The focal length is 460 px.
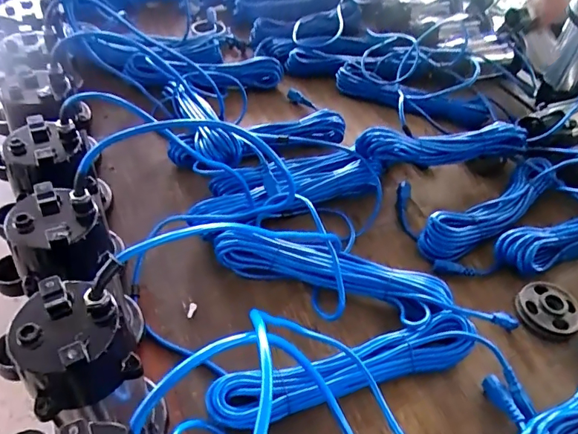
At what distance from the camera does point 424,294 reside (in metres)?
0.657

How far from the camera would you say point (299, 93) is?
108.8 cm

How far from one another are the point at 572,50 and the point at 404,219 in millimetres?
628

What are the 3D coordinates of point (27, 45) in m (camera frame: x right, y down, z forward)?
(-0.388, -0.255, 0.690)

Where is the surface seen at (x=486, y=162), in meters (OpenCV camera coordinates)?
(0.408, -0.113, 0.961)

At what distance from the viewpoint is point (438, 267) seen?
2.453 feet

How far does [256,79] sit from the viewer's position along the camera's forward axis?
44.44 inches

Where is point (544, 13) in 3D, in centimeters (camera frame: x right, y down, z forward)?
(96.8, -77.1, 176.2)

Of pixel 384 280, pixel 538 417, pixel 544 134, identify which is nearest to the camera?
pixel 538 417

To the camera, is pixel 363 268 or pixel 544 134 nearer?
pixel 363 268

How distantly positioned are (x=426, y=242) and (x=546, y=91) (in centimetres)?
63.7

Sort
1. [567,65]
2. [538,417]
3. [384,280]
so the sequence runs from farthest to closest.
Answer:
[567,65]
[384,280]
[538,417]

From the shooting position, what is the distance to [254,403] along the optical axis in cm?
53.6

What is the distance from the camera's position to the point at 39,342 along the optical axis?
0.368m

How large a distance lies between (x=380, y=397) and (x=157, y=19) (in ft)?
3.948

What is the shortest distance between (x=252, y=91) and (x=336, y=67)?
0.732 ft

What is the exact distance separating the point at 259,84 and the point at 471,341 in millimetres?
781

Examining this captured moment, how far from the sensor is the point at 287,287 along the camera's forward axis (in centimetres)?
70.8

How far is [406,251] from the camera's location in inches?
31.34

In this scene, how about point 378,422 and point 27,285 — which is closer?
point 27,285

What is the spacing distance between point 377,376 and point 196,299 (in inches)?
11.02

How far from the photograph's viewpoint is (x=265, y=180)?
2.599ft
